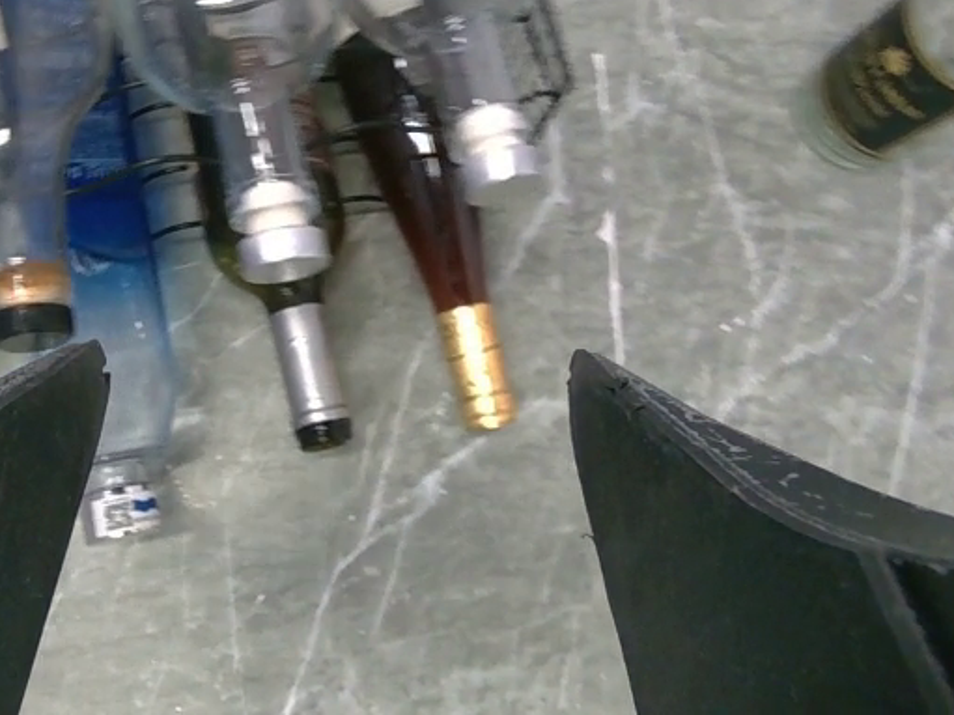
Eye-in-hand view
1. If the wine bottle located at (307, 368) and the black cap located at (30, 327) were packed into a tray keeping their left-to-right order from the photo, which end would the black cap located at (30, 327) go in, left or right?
Left.
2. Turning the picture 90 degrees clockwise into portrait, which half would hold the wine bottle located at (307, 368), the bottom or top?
Top.
